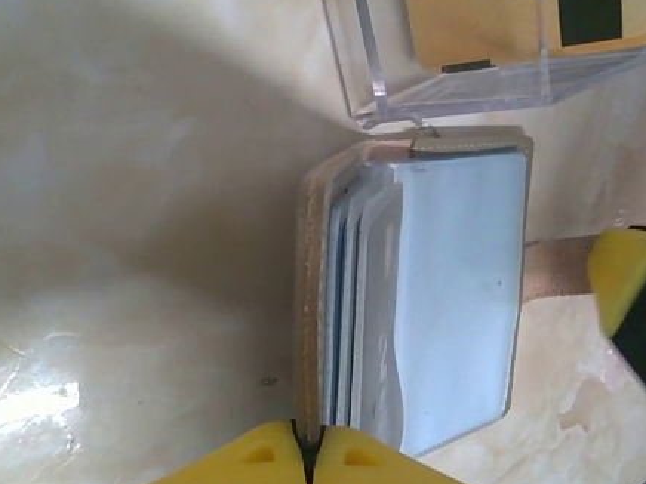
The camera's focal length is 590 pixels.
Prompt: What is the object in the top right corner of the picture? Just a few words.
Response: A clear plastic container

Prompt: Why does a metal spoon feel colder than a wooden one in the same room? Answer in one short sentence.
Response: Metal conducts heat away from your hand faster than wood does.

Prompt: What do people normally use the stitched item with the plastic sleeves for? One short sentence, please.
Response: It is normally used to hold and protect cards.

Prompt: What depth does the camera see the flat grey stitched card holder at (x=442, y=287) at?
Response: Looks like 16.4 centimeters.

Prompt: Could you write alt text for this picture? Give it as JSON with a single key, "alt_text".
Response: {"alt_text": "A card holder with plastic sleeves lies on a pale mottled surface, near a clear plastic container and the yellow tips of a gripper."}

Prompt: Let me check the distance from point (x=40, y=80) to the flat grey stitched card holder at (x=442, y=287).
Response: Roughly 11.2 centimeters in a straight line.

